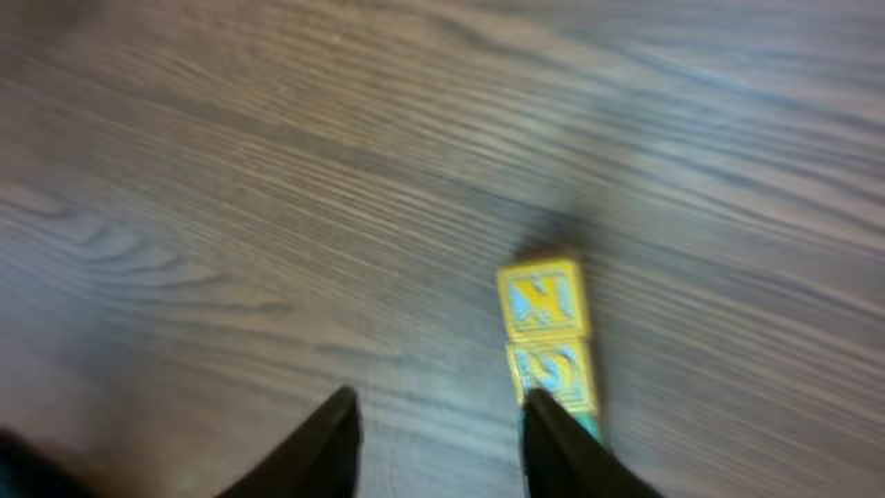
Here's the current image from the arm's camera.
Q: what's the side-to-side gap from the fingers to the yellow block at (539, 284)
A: right by 0.038 meters
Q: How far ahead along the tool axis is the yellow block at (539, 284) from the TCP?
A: about 0.079 meters
